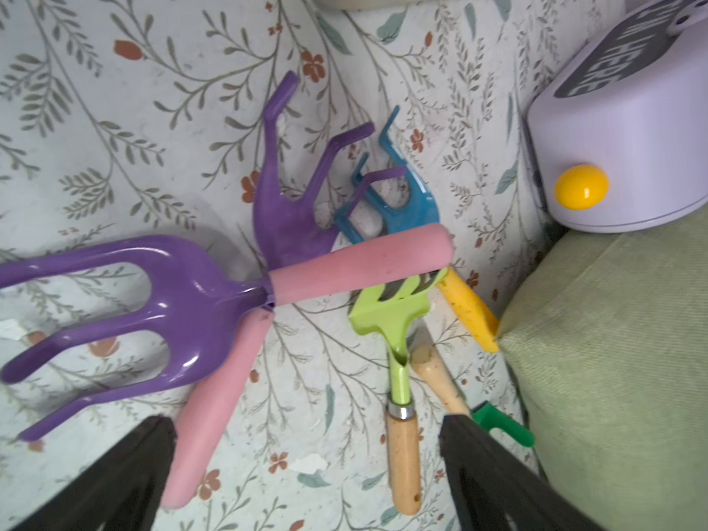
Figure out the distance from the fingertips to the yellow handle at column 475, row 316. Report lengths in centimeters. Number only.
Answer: 19
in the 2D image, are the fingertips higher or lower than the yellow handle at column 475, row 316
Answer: lower
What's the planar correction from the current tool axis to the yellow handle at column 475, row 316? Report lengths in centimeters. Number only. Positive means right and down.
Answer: [13, 5]
